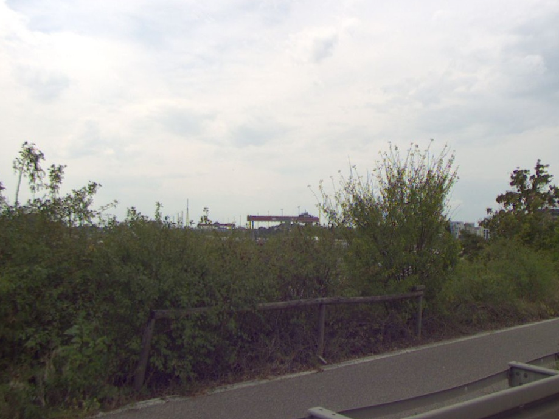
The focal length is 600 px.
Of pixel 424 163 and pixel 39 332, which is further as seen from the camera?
pixel 424 163

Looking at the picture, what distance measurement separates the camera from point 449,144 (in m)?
10.2

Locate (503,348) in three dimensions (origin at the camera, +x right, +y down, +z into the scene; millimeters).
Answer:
(3192, 1912, 8499)

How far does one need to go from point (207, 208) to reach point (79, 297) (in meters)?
1.92

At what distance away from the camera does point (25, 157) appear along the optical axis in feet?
22.3

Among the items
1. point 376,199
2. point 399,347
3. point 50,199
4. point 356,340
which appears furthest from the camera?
point 376,199

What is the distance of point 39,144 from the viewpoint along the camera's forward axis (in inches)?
277

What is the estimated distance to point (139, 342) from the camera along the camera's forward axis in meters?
5.42

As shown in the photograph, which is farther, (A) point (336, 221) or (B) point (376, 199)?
(B) point (376, 199)

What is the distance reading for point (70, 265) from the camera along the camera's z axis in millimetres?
5479

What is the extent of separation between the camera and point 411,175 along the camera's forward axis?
32.7ft

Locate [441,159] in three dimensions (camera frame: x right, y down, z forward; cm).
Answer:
(274, -80, 1023)

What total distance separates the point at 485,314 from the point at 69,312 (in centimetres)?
746

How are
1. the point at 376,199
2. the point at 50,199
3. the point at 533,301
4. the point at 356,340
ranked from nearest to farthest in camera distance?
the point at 50,199
the point at 356,340
the point at 376,199
the point at 533,301

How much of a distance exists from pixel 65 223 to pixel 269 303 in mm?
2279

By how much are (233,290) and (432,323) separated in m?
4.50

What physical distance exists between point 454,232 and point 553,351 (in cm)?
260

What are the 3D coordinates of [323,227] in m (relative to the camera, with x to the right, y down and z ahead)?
(0.60, 0.24, 8.04)

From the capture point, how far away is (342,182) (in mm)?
9284

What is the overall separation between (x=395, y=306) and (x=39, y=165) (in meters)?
5.81

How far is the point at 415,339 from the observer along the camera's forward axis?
8660 mm

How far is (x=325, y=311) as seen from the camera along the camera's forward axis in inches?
290

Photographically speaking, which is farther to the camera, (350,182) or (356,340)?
(350,182)
